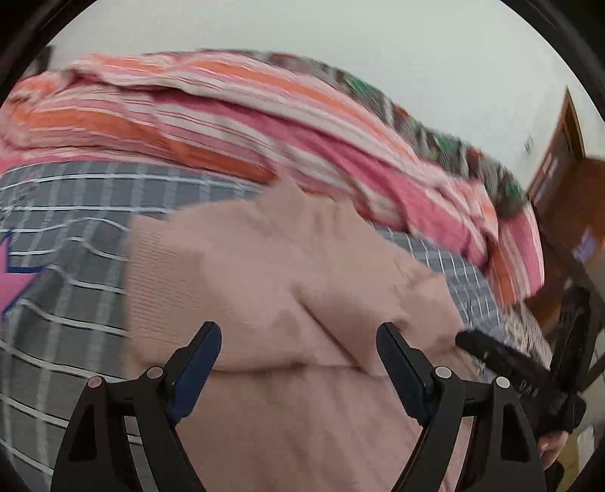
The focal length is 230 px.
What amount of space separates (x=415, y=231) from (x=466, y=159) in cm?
32.6

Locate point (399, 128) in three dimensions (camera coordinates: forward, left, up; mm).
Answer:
(442, -234, 316)

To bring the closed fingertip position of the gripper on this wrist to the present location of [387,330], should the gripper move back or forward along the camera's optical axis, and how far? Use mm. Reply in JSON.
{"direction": "back", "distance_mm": 31}

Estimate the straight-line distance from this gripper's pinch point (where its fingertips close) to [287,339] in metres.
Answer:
0.040

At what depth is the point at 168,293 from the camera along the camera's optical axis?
0.147 metres

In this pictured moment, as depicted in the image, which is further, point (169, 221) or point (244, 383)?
point (169, 221)

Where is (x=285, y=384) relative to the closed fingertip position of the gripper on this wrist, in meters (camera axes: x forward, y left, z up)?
(0.015, 0.010, -0.049)

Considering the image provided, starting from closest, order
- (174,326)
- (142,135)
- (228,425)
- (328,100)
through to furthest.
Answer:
(228,425)
(174,326)
(142,135)
(328,100)

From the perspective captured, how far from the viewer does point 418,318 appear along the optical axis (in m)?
0.248

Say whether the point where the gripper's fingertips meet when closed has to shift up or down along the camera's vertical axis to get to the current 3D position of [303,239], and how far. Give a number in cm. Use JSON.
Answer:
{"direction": "up", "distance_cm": 6.4}

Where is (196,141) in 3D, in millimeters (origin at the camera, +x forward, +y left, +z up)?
(275, 146, 172)

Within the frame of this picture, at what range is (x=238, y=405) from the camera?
12.1 centimetres

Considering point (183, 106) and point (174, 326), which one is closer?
point (174, 326)

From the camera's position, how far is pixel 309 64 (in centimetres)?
35.7

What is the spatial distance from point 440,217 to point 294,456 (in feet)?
1.579

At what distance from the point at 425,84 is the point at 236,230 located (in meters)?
0.648

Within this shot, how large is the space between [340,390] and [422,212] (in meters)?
0.376

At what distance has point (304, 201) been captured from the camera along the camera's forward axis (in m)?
0.278

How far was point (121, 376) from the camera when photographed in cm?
10.4

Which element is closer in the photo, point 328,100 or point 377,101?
point 328,100

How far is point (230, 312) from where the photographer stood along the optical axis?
16.1cm

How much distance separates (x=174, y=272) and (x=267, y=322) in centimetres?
8.1

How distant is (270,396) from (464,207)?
0.540m

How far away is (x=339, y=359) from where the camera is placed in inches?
6.78

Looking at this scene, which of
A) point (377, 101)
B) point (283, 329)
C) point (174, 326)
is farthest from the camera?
point (377, 101)

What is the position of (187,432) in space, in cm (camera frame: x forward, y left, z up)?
(9.5, 6.4, -9.7)

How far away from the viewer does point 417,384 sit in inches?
2.66
